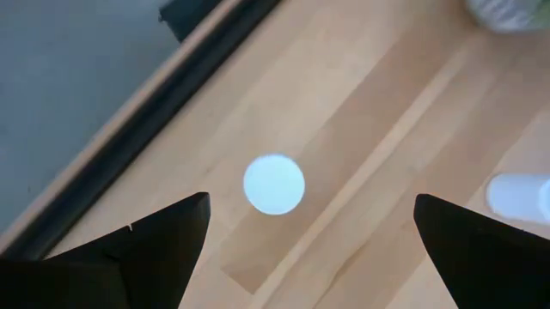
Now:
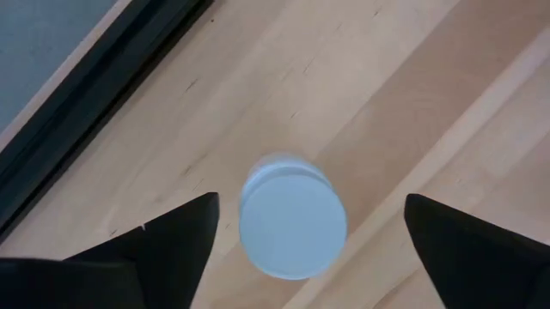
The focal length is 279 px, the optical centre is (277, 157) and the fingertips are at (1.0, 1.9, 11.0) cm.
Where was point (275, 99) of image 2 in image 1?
[262, 123]
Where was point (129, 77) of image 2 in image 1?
[170, 110]
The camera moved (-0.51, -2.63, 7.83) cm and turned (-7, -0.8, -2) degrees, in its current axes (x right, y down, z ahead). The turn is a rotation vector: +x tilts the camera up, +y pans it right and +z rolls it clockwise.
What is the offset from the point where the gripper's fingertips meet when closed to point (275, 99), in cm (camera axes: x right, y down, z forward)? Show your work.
Match in image 1: (262, 123)
Lens distortion: small
Without the rotation = (262, 123) rotated by (7, 0.8, 2) degrees = (267, 87)
Disparity in y = 87 − 99 = -12 px
Pixels from centre = 87 − 157 = -70 px
Depth = (focal length × move down − pixels from centre × move ahead) ÷ disparity = (279 × (-2.63) − (-70) × 7.83) ÷ (-12) = (-733.77 − (-548.1)) ÷ (-12) = -185.67 ÷ (-12) = 15.5 cm
Right of the camera = (x − centre x) × depth ÷ focal length = (275 − 277) × 15.5 ÷ 279 = -0.1 cm
Down from the camera = (y − centre y) × depth ÷ focal length = (99 − 157) × 15.5 ÷ 279 = -3.2 cm
From the fingertips = (right, down, depth) − fingertips = (-0.1, -3.2, 15.5) − (1.0, 1.9, 11.0) = (-1.1, -5.1, 4.5) cm
Between the fingers? no
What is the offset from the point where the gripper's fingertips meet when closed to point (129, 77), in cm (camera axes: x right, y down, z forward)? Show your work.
Match in image 1: (170, 110)
Lens distortion: small
Without the rotation = (170, 110) rotated by (7, 0.8, 2) degrees = (174, 71)
Disparity in x = 174 − 129 = 45 px
Pixels from centre = 174 − 277 = -103 px
Depth = (focal length × move right − pixels from centre × move ahead) ÷ disparity = (279 × (-0.51) − (-103) × 7.83) ÷ 45 = (-142.29 − (-806.49)) ÷ 45 = 664.2 ÷ 45 = 14.8 cm
Right of the camera = (x − centre x) × depth ÷ focal length = (129 − 277) × 14.8 ÷ 279 = -7.9 cm
Down from the camera = (y − centre y) × depth ÷ focal length = (77 − 157) × 14.8 ÷ 279 = -4.2 cm
From the fingertips = (right, down, depth) − fingertips = (-7.9, -4.2, 14.8) − (1.0, 1.9, 11.0) = (-8.9, -6.1, 3.8) cm
Between the fingers? no
